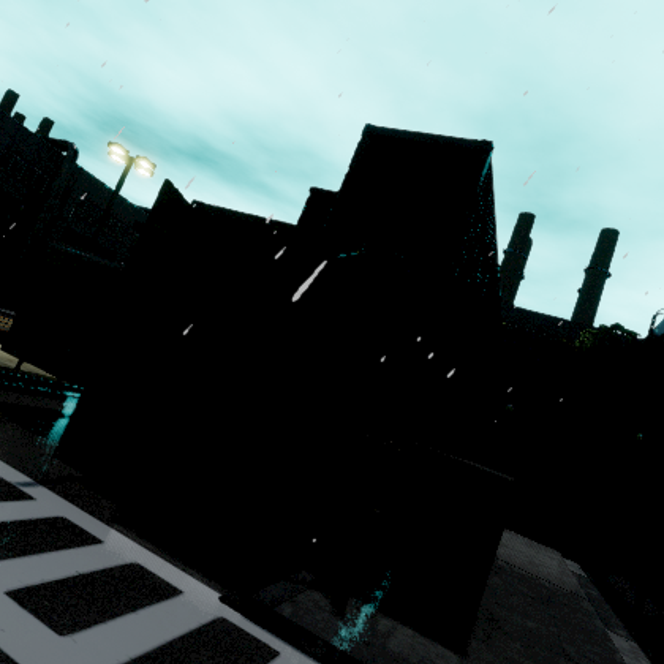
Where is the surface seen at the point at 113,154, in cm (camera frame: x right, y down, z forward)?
(-1027, -836, 2377)

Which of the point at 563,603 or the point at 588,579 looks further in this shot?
the point at 588,579

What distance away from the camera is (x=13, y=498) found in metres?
7.10

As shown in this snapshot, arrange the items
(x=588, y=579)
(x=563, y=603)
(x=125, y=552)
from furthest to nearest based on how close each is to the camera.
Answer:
(x=588, y=579), (x=563, y=603), (x=125, y=552)

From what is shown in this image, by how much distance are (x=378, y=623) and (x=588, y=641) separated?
235 inches

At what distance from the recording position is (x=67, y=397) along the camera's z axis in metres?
16.3

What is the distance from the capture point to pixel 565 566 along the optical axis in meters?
19.3

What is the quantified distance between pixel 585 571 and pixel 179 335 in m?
19.8

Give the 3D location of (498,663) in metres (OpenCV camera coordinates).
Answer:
(2.37, 4.70, 7.19)

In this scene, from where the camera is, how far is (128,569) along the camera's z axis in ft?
20.7

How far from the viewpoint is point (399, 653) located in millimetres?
6270

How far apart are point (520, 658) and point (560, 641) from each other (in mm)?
2310

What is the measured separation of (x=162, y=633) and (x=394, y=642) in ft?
9.85

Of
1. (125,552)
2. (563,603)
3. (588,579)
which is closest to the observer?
(125,552)

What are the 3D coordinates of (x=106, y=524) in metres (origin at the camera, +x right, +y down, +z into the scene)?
(-3.30, 2.81, 7.47)

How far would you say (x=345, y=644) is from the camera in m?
5.97

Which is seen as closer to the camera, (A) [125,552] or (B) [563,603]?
(A) [125,552]

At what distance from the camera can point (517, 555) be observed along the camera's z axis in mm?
17526

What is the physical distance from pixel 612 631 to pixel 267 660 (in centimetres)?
1090

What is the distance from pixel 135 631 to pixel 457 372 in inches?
294

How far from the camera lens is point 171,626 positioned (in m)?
5.42

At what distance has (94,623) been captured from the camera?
496cm

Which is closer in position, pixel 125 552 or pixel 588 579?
pixel 125 552
